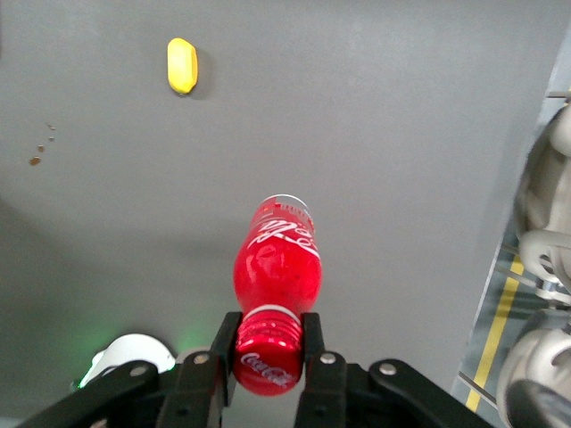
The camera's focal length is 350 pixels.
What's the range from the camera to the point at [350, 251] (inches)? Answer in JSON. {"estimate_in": 26.2}
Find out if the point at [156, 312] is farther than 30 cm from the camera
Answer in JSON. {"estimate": true}
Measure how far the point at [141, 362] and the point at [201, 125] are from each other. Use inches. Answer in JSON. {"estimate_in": 21.7}
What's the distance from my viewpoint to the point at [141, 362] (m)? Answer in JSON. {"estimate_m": 0.112}
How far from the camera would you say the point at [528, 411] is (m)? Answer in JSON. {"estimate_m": 0.334}
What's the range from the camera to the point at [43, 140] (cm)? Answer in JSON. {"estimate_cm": 61.7}
